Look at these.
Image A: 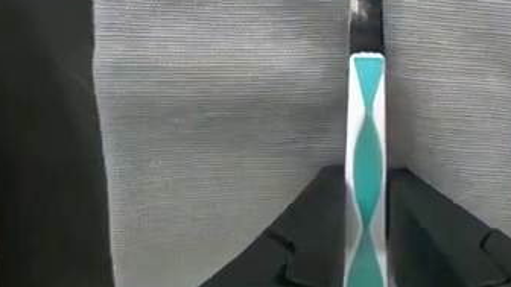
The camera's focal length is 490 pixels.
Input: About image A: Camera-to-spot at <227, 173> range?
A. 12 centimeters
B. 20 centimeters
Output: A
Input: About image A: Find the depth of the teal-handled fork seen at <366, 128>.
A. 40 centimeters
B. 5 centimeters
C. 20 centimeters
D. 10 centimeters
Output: D
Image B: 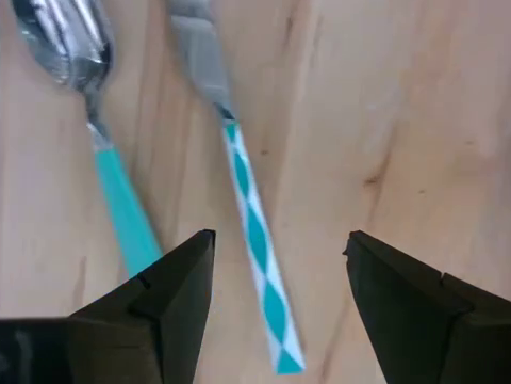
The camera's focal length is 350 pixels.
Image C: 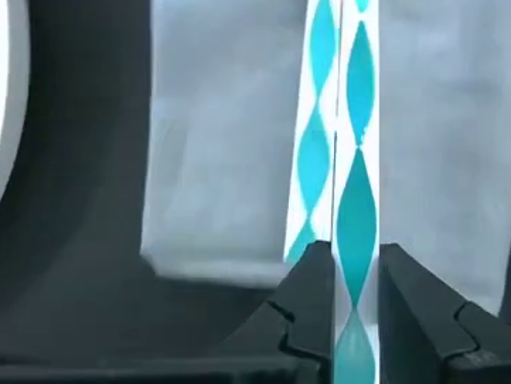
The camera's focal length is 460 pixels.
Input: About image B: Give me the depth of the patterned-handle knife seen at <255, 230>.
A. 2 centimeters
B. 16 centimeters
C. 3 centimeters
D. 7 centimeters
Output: B
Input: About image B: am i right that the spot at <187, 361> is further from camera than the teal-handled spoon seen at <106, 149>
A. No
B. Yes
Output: A
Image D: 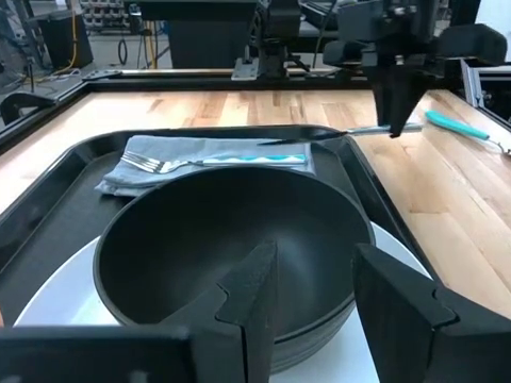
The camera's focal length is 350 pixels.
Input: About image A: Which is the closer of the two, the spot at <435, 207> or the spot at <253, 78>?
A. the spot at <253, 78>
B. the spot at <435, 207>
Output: B
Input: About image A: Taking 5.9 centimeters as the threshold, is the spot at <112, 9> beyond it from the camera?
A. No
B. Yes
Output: B
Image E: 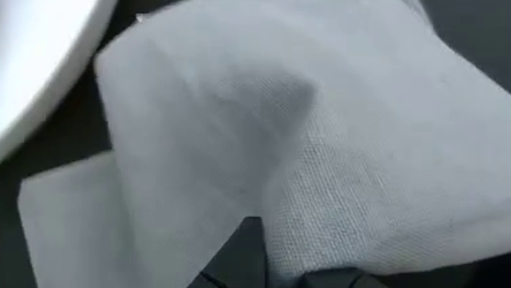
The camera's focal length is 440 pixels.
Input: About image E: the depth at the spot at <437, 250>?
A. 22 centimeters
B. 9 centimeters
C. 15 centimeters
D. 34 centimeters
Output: B
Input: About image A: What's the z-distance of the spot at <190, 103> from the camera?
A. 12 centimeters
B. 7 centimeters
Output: A
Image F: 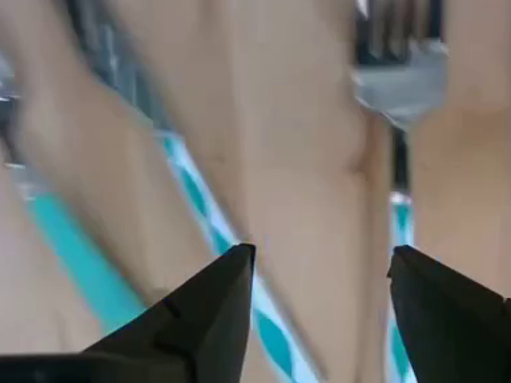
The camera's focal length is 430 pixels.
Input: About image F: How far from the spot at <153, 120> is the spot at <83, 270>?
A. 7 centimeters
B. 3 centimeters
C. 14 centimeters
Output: A
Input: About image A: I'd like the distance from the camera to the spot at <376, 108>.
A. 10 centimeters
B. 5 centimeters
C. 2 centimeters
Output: A
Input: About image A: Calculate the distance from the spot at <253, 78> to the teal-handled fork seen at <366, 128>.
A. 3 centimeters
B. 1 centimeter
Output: A
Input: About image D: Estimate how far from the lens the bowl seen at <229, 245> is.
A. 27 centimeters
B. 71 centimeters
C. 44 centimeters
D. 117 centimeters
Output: A
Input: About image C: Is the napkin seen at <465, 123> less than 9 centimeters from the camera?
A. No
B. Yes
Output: A
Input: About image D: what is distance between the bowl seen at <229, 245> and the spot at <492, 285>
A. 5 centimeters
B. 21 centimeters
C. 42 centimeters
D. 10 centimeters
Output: B
